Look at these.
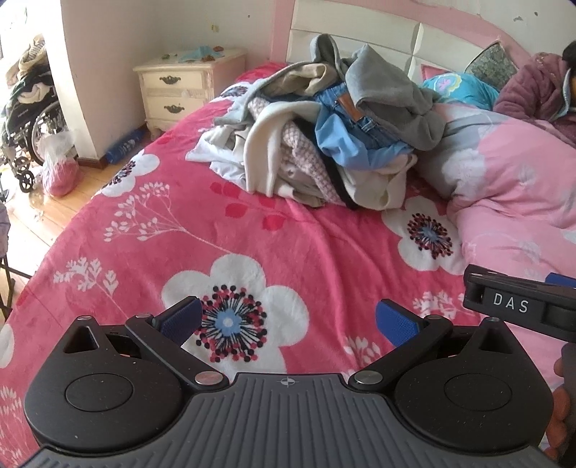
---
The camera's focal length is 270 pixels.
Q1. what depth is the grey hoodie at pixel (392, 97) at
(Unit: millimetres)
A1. 433 mm

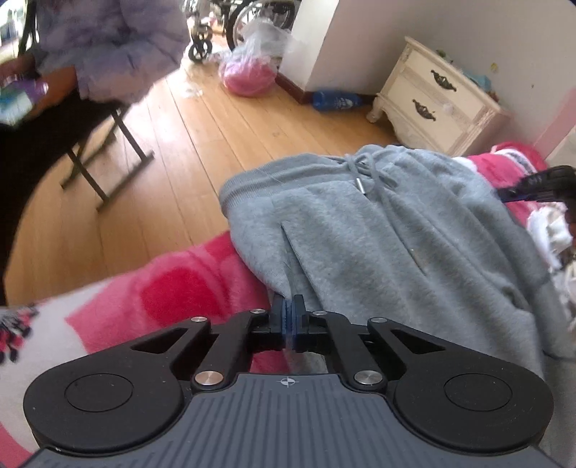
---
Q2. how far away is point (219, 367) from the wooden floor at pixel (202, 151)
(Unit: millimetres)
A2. 879 mm

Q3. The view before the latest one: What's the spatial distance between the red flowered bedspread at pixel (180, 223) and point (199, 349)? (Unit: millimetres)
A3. 250 mm

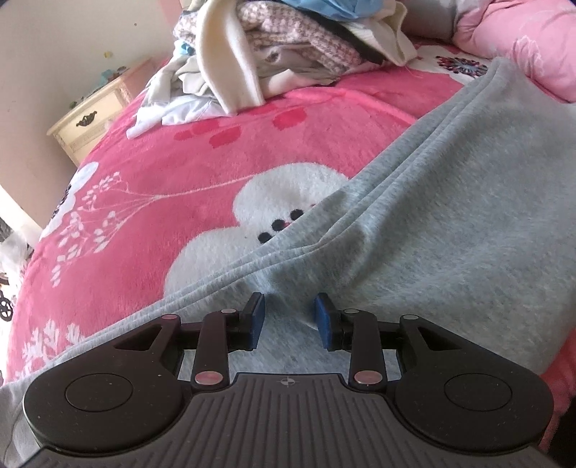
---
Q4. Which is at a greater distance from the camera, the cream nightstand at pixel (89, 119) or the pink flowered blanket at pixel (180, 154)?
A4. the cream nightstand

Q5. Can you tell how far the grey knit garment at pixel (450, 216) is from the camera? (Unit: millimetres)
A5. 149 mm

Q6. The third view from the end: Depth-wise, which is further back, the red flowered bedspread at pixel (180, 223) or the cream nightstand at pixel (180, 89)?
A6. the cream nightstand

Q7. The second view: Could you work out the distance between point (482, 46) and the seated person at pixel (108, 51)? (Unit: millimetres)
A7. 1578 mm

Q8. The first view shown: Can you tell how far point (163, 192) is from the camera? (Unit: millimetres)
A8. 543 mm

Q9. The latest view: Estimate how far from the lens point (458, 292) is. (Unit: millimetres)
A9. 112 mm

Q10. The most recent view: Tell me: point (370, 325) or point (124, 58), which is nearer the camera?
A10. point (370, 325)

